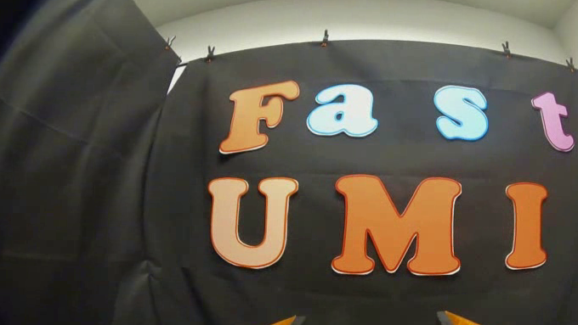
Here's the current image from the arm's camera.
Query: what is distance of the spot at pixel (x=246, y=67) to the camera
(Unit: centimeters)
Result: Around 109.3 cm.
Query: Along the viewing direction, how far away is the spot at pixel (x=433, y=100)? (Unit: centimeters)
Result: It's roughly 75.6 cm from the lens.
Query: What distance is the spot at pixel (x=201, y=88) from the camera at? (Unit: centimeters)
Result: Close to 109.9 cm.
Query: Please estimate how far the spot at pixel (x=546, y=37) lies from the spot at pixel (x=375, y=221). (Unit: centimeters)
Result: The distance is about 265.2 cm.
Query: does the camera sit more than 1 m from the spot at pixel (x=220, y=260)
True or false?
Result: false
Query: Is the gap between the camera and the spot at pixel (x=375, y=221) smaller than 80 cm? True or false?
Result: true
